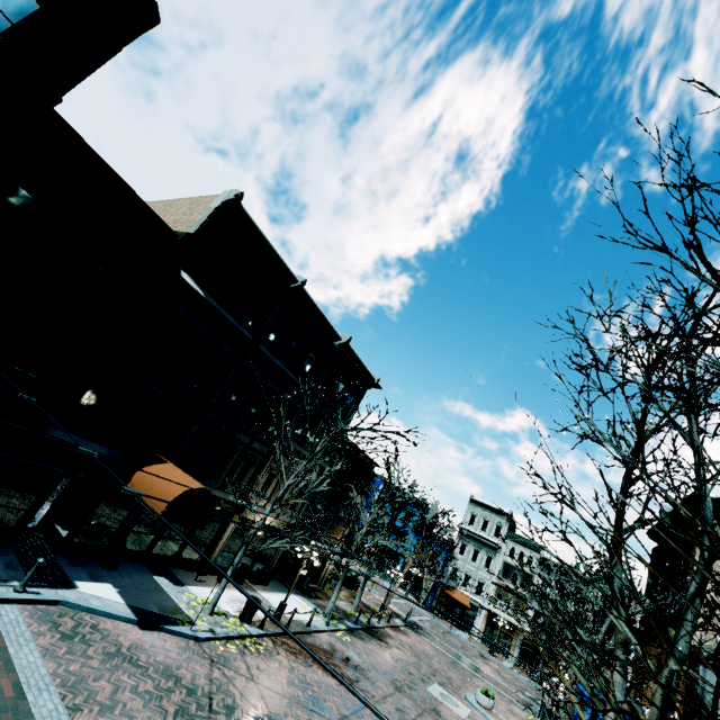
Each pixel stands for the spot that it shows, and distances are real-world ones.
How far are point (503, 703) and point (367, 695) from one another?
1500 cm

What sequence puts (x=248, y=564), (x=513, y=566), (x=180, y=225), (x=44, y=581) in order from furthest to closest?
(x=513, y=566) > (x=248, y=564) > (x=180, y=225) > (x=44, y=581)

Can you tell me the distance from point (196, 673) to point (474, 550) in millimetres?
41874

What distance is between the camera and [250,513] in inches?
745

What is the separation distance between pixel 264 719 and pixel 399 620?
76.9ft

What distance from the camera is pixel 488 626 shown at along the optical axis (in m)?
40.2

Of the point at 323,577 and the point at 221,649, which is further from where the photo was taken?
the point at 323,577

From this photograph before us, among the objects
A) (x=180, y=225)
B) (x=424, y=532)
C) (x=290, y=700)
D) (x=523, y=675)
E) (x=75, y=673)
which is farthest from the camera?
(x=523, y=675)

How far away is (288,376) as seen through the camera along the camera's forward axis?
1941 centimetres

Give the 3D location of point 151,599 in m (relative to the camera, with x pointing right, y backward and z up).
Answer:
(-7.46, -12.87, -8.54)

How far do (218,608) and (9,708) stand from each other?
8882mm

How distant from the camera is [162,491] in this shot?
11.6 meters

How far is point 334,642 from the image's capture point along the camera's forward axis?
1827 cm

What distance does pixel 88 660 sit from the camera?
890cm

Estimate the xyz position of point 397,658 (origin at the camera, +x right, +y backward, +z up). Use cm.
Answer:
(219, -2094, -1737)

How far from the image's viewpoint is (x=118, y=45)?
10594mm

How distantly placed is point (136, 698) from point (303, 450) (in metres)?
13.1

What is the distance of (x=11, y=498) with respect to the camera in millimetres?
11180

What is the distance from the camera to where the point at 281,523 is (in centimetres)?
2105

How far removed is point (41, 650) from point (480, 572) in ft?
148

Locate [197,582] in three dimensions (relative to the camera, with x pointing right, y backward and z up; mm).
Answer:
(-7352, -16281, -10049)

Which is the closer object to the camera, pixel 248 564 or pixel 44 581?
pixel 44 581

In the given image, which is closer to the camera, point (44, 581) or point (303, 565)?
point (44, 581)
